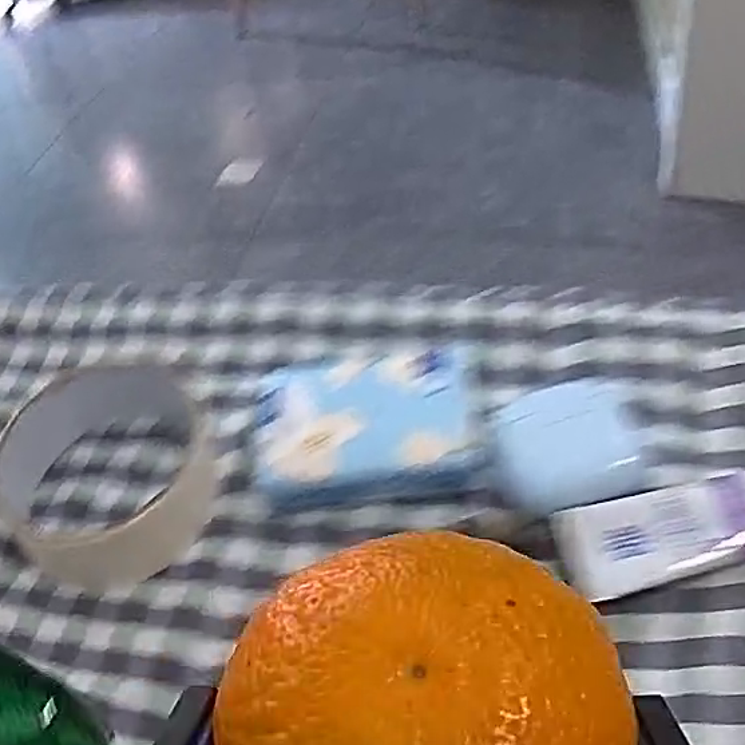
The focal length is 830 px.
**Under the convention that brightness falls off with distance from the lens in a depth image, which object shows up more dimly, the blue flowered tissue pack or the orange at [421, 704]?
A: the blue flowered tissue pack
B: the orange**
A

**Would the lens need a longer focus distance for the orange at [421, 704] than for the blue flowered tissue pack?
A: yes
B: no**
B

